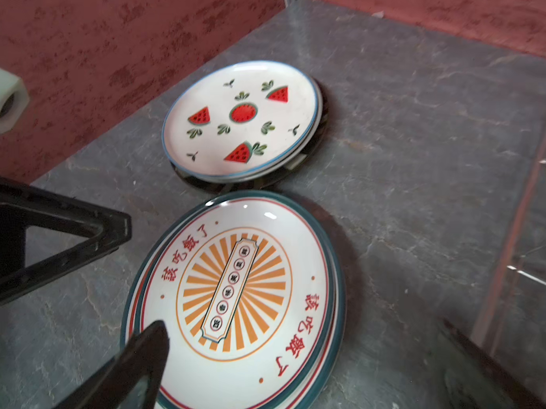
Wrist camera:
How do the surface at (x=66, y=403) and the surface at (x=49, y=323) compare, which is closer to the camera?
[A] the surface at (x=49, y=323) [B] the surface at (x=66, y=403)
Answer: B
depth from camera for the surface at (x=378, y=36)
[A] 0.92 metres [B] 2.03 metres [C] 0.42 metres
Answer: C
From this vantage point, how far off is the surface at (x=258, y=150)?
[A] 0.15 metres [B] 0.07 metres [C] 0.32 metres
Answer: C
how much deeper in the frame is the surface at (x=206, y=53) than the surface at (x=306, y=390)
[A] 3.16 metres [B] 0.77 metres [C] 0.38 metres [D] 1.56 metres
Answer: C
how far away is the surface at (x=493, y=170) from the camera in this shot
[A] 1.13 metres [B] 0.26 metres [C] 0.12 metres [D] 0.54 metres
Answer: B
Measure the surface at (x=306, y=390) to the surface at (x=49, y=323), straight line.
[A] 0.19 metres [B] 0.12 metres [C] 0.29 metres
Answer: C
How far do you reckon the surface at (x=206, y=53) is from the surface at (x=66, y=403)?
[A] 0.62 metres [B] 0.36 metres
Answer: A
